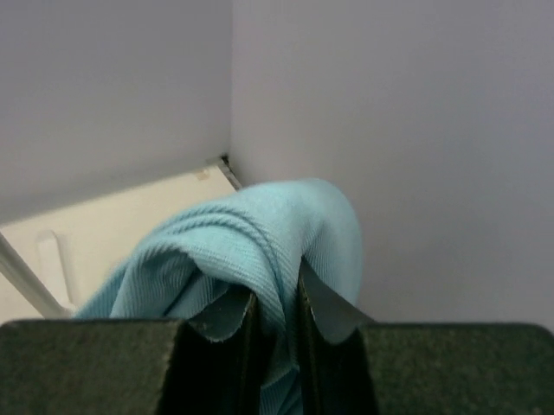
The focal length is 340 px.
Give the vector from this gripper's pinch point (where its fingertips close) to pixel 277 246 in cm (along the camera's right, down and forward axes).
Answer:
(-0.1, -0.7, -4.3)

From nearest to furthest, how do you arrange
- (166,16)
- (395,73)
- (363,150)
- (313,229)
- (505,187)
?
(313,229)
(505,187)
(395,73)
(363,150)
(166,16)

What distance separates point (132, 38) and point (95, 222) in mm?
330

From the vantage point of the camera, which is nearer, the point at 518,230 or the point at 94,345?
the point at 94,345

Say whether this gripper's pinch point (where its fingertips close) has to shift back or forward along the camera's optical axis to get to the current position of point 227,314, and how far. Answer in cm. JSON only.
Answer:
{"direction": "back", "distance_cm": 6.6}

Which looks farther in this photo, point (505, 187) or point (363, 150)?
point (363, 150)

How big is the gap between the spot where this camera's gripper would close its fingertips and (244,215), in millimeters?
44

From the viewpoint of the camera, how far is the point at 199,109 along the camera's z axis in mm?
699

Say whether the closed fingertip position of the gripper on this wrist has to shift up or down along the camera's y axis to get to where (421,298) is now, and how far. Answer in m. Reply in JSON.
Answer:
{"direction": "down", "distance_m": 0.096}

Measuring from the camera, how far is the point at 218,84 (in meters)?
0.68

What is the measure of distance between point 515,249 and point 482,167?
0.08 m

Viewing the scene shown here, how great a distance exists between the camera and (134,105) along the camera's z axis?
0.62m

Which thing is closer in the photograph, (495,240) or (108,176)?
(495,240)

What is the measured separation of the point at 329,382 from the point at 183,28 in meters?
0.64

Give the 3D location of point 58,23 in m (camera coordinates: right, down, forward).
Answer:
(-0.322, -0.271, 0.481)

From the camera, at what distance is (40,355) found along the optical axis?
0.105ft

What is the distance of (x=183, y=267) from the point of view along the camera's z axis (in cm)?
11.0

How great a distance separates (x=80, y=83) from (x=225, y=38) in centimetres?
26.0

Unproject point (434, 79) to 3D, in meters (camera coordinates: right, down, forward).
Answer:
(0.147, -0.131, 0.329)

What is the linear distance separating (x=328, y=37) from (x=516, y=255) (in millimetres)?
330

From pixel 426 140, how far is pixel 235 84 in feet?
1.48

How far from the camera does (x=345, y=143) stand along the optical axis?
471 mm

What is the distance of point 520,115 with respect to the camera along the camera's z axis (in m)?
0.28

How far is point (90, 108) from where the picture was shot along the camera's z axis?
58.5 centimetres

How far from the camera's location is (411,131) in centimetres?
37.4

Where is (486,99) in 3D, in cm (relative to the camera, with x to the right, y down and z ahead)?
(17.6, -9.9, 29.4)

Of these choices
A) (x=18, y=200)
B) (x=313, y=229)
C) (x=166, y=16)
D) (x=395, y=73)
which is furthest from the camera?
(x=18, y=200)
